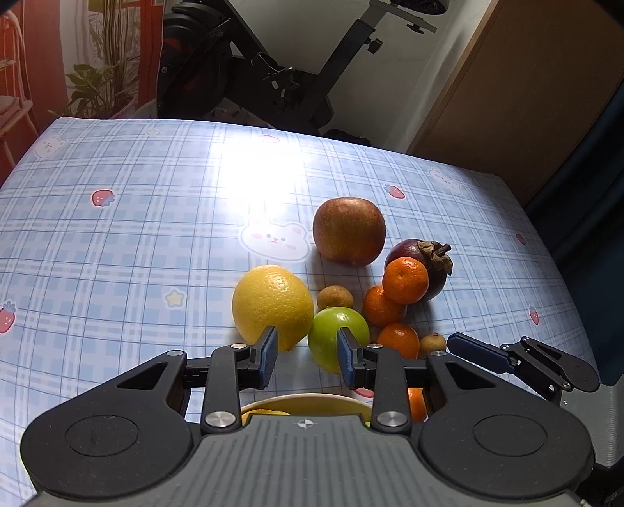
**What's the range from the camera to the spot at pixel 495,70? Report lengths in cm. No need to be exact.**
37

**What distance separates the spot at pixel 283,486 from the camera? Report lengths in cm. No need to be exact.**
4

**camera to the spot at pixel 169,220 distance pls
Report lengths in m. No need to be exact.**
0.25

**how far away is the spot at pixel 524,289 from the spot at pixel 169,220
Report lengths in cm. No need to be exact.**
46

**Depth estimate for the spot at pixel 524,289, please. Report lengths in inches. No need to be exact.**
13

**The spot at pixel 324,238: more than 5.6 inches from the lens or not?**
yes

